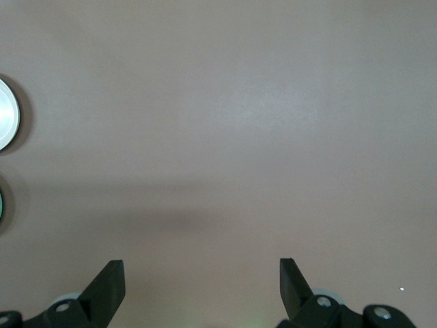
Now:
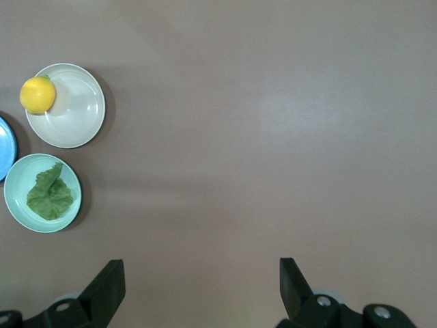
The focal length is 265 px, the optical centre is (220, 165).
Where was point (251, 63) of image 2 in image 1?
[164, 62]
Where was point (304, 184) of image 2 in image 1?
[224, 177]
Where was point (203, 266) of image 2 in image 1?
[133, 263]
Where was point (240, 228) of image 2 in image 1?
[165, 224]
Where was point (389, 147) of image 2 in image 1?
[301, 138]
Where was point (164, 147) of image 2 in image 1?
[85, 149]
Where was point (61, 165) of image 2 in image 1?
out of view
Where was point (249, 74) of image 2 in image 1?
[162, 73]
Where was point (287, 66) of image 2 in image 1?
[199, 64]
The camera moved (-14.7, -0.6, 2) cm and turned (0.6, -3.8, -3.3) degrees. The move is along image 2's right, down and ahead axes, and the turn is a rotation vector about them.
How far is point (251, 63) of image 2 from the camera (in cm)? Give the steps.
Same point in image 1: (164, 62)
Lens distortion: small
With the camera's turn undone = (164, 62) rotated by (-0.6, 3.8, 3.3) degrees = (188, 64)
Shift in x = 188 - 251 = -63 px
Pixels from centre = 188 - 220 = -32 px
Depth = (focal length * move right - pixels from centre * move ahead) / shift = (265 * (-14.7) - (-32) * 2) / (-63) = (-3895.5 - (-64)) / (-63) = -3831.5 / (-63) = 60.8 cm
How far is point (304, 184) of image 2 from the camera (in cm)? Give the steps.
Same point in image 1: (224, 177)
Lens distortion: small
With the camera's turn undone = (224, 177) rotated by (-0.6, 3.8, 3.3) degrees = (241, 181)
Shift in x = 241 - 304 = -63 px
Pixels from centre = 241 - 220 = 21 px
Depth = (focal length * move right - pixels from centre * move ahead) / shift = (265 * (-14.7) - 21 * 2) / (-63) = (-3895.5 - 42) / (-63) = -3937.5 / (-63) = 62.5 cm
